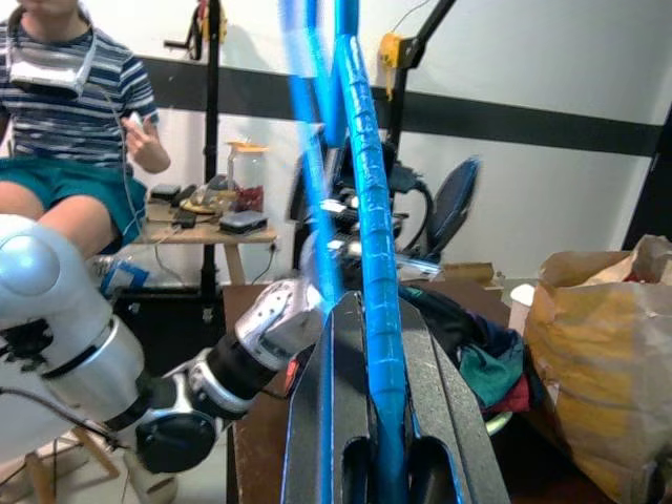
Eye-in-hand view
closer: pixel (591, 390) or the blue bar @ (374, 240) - The blue bar @ (374, 240).
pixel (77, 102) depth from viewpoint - 111.7 cm.
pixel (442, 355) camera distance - 7.7 cm.
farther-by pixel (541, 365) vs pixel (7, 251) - 26.0 cm.
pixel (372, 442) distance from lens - 6.5 cm.
